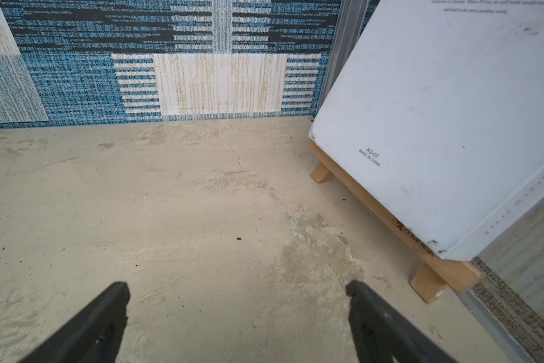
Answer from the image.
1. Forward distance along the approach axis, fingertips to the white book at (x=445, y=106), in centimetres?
approximately 11.7 cm
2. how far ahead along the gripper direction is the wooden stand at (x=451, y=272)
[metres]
approximately 0.060 m
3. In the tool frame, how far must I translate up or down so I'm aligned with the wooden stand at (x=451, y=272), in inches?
down by 2.2 in
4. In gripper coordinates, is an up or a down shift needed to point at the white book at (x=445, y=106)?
up
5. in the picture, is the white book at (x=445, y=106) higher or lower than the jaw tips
higher
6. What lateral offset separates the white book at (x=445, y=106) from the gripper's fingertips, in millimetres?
right by 159 mm
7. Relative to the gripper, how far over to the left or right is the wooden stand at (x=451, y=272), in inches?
right by 6.3 in
